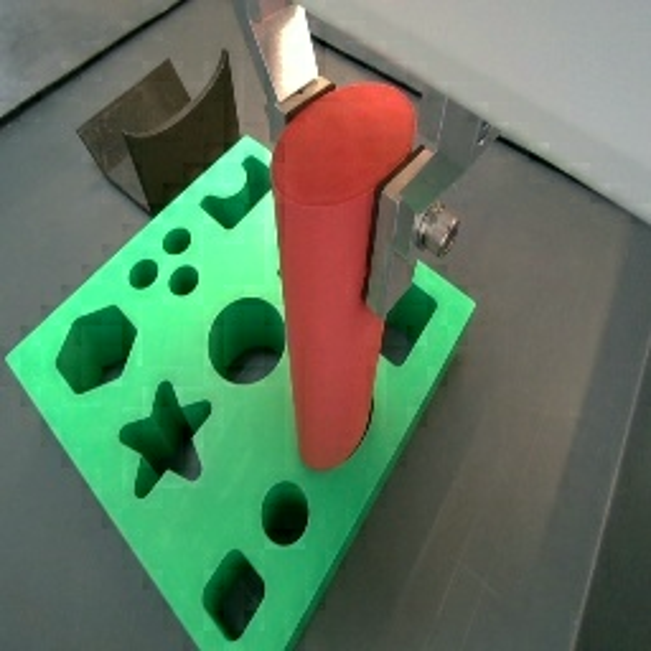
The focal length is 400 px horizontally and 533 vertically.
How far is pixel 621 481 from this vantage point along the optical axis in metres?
0.270

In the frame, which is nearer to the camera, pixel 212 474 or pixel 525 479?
pixel 212 474

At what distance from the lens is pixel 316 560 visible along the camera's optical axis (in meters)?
0.209

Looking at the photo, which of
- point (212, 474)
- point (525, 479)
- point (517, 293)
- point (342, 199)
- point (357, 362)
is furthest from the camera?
point (517, 293)

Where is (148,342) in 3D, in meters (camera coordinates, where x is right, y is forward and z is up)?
(-0.114, 0.267, -0.007)

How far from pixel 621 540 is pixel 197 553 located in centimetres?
25.6

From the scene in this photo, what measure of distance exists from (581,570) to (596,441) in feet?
0.242

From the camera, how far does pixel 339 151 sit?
11.8 cm

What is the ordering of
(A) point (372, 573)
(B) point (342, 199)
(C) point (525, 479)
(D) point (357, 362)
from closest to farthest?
(B) point (342, 199), (D) point (357, 362), (A) point (372, 573), (C) point (525, 479)

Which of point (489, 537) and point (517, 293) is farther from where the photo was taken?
point (517, 293)

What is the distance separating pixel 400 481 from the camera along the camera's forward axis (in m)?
0.276

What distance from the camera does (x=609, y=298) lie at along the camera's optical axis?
1.117ft

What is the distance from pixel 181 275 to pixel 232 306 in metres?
0.048

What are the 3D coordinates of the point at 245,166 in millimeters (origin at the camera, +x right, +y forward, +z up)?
(-64, 350, 107)

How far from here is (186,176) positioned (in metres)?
0.391

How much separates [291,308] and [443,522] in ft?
0.590

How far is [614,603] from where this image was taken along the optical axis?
0.228 metres

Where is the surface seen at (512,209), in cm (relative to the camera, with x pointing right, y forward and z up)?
(19.0, 38.6, 8.7)

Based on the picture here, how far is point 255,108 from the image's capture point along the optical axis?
457 millimetres

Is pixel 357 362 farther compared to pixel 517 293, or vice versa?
pixel 517 293

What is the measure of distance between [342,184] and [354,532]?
17.7 centimetres

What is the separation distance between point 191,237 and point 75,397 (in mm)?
117

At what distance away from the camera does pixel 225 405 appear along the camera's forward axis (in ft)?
0.812
